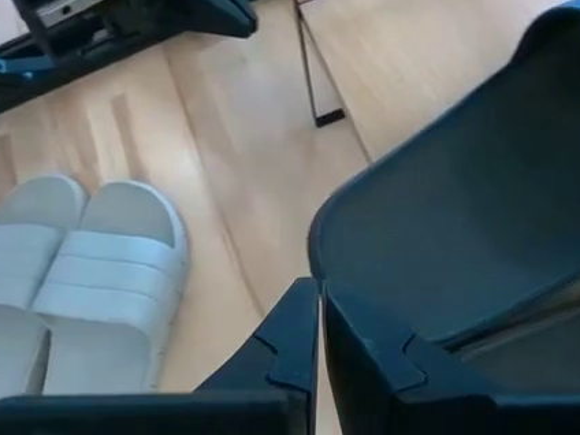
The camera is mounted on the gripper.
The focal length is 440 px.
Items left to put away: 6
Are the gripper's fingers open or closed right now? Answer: The gripper is almost closed, with only a narrow gap between its fingers.
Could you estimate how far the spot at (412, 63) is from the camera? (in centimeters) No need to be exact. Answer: 43
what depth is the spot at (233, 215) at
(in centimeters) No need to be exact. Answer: 40
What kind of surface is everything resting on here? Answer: A light wood-look floor
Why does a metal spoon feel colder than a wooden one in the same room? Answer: Metal conducts heat away from your hand faster than wood does.
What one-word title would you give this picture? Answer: Tidying
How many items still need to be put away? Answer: 6 items
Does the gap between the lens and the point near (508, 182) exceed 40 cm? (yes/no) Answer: No.
